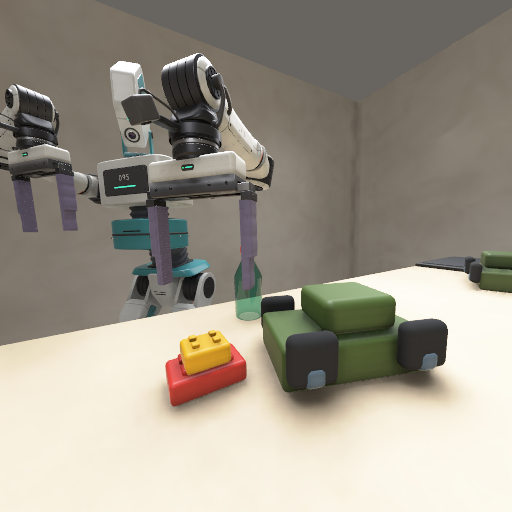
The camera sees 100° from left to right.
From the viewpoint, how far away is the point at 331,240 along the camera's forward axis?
9.447 ft

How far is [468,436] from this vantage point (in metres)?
0.21

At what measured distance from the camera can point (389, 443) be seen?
0.20m

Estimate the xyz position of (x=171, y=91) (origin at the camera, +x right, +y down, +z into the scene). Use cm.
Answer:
(-10.6, -20.6, 26.7)

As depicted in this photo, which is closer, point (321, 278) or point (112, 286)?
point (112, 286)

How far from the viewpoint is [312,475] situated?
179 mm

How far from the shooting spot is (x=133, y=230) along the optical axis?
0.80m

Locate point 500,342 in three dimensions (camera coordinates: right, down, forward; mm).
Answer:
(426, 151, 371)

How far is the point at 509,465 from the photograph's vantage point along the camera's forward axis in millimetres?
182

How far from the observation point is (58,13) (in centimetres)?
145.3

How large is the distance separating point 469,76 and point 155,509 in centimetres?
320.1

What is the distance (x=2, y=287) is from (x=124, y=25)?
2114 millimetres

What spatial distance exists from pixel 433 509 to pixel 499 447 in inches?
4.13

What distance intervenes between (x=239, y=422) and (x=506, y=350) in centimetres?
44.3

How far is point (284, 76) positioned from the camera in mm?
2310

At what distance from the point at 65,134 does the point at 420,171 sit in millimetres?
3236

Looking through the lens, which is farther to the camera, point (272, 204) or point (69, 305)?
point (272, 204)

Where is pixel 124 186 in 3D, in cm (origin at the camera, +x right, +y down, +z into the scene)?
(-47.5, -25.1, 76.8)

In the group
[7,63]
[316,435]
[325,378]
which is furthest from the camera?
[7,63]

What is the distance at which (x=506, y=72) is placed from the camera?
1718 millimetres

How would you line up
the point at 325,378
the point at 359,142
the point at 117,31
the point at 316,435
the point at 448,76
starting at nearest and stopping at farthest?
the point at 316,435 < the point at 325,378 < the point at 117,31 < the point at 448,76 < the point at 359,142

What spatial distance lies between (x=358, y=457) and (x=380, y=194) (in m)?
3.06

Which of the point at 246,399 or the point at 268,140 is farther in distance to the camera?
the point at 268,140
